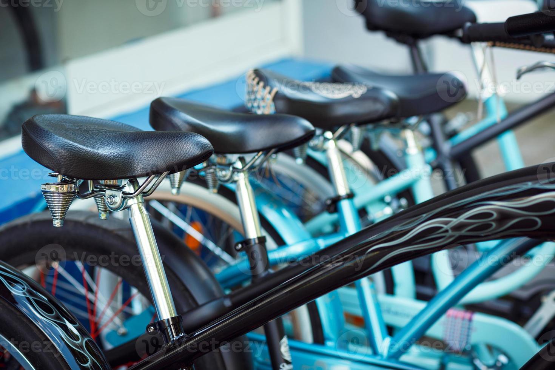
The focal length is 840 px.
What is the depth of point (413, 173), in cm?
176.5
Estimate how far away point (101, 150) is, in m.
1.10
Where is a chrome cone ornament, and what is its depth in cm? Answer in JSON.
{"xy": [59, 198], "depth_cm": 111.8}
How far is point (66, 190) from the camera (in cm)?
111.5
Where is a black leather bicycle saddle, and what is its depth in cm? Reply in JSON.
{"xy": [107, 147], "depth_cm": 110.5}
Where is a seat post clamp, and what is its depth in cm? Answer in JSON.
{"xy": [166, 328], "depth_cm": 118.9}
